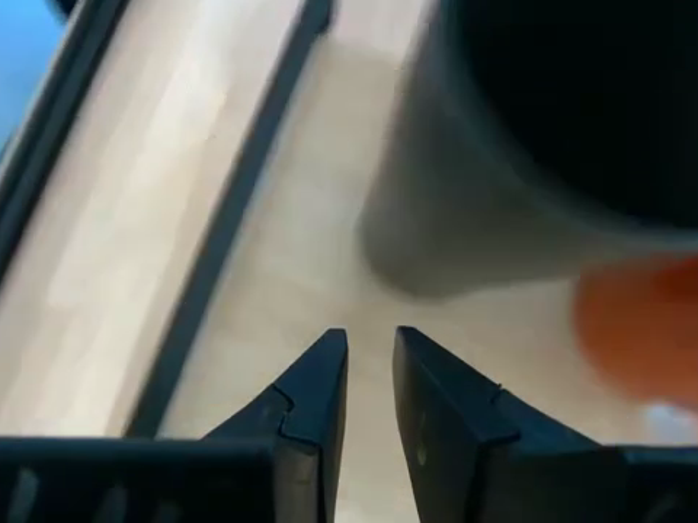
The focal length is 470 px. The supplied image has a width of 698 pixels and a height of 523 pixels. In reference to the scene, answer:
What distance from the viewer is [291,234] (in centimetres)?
21.3

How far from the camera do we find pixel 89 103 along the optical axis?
355mm

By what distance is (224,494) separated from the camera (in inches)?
1.35

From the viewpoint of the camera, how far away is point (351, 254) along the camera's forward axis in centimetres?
21.4

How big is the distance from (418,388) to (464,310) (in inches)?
5.24

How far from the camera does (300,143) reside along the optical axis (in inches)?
8.60

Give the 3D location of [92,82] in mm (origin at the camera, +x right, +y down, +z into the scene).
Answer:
(-200, -140, 357)

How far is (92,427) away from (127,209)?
0.155 m

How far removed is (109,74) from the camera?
36.3 cm

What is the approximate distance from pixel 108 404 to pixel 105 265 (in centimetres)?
9.8

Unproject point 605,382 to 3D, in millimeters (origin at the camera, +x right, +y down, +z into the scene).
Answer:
(113, 54, 211)

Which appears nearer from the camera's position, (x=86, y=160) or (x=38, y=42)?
(x=86, y=160)

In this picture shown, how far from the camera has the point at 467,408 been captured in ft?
0.217

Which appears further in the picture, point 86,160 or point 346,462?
point 86,160

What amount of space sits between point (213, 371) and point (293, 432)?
0.508ft

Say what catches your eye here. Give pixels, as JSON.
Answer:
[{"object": "black cup", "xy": [586, 131]}]

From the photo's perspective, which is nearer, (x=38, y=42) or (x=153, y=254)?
(x=153, y=254)

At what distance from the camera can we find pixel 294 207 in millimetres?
214
